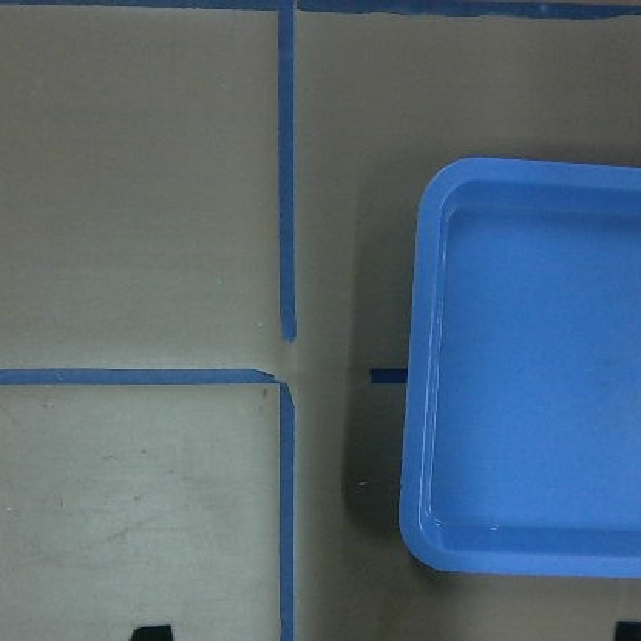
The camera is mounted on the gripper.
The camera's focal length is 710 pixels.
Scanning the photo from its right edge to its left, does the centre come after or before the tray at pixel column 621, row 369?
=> after
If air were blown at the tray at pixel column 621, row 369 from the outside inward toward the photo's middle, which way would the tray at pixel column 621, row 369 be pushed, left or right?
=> left
